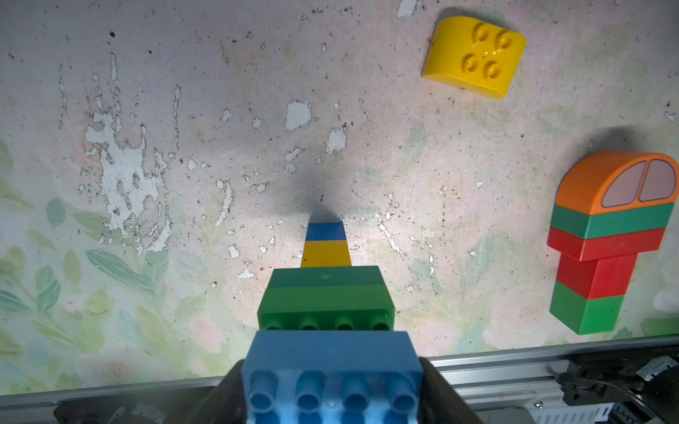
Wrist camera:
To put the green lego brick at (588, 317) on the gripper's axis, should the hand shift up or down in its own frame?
down
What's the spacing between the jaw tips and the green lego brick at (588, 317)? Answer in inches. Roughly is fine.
~10 inches
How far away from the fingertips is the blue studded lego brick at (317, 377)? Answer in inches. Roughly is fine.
~1 inch
